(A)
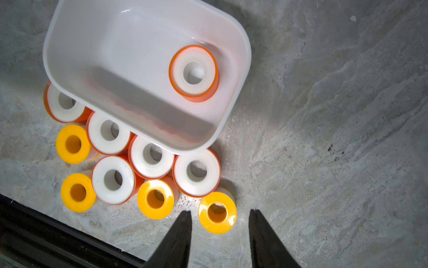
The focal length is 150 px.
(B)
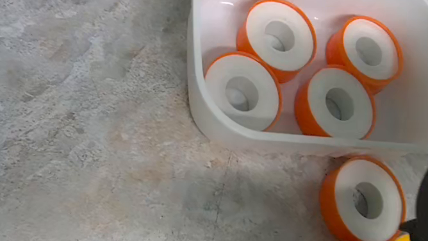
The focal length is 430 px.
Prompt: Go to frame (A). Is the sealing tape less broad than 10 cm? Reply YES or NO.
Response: YES

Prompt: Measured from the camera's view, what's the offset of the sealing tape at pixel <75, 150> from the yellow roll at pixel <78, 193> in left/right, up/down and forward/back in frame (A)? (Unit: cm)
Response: 0.3 left / 6.6 up / 0.2 back

